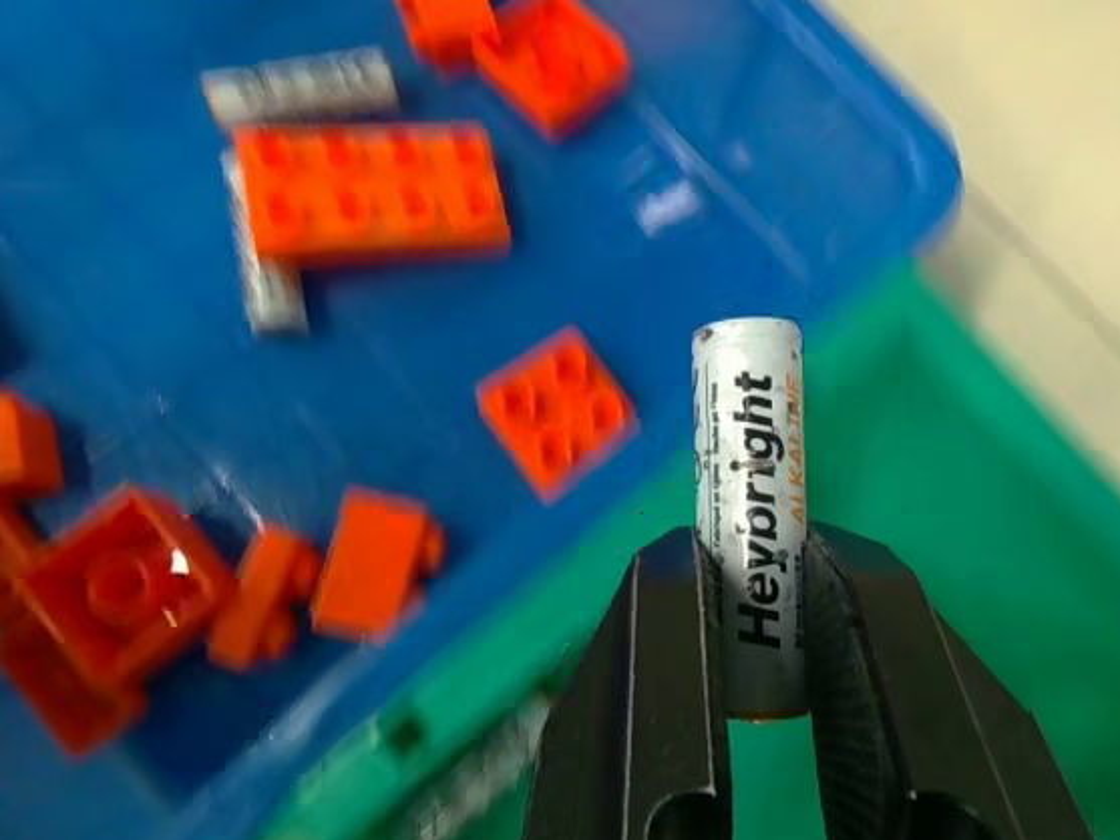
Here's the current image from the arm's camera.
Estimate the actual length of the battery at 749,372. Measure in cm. 4.7 centimeters.
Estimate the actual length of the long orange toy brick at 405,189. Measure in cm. 6.1 centimeters.
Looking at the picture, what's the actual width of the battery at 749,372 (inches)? 0.5 inches.
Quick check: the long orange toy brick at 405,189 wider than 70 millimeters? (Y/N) N.
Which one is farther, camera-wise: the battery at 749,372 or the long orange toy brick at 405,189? The long orange toy brick.
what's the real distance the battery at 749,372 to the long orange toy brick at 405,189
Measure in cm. 14.1 centimeters.
